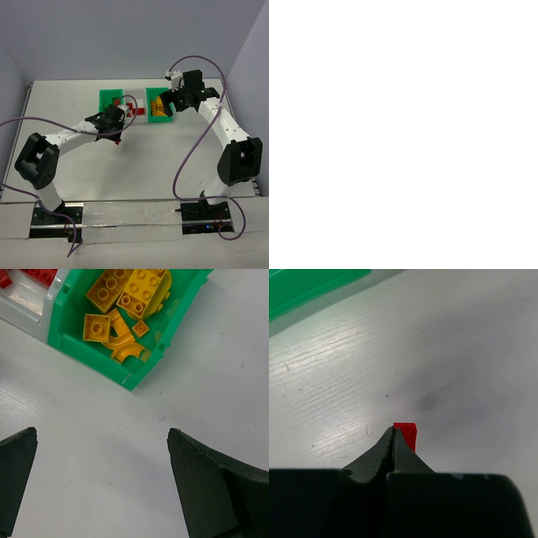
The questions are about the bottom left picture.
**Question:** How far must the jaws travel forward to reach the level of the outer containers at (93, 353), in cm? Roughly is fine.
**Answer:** Something like 14 cm.

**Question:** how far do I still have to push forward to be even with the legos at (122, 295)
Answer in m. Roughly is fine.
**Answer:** 0.17 m from the fingertips.

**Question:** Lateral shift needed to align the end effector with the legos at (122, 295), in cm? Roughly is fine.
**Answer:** 2 cm to the right or so.

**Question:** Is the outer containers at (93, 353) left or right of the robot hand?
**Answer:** It's left for the outer containers at (93, 353).

